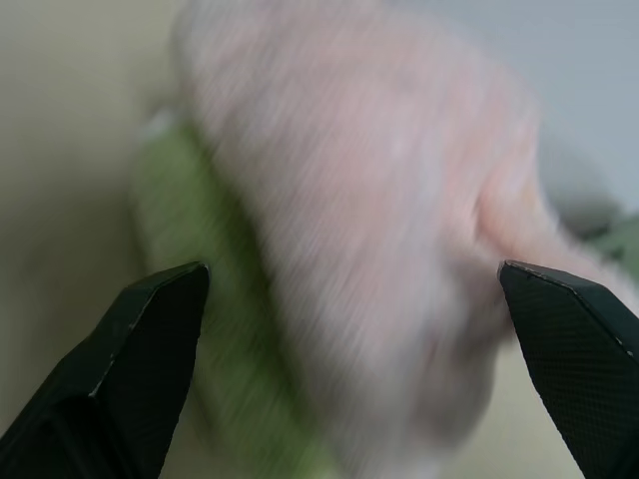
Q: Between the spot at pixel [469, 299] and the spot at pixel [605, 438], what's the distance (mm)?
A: 38 millimetres
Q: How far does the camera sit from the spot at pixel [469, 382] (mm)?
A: 94 millimetres
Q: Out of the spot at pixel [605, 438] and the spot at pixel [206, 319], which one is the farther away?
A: The spot at pixel [206, 319]
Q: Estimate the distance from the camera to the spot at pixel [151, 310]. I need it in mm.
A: 70 millimetres
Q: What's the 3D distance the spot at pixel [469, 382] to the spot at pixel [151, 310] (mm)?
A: 73 millimetres
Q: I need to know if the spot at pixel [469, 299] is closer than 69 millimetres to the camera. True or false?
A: False
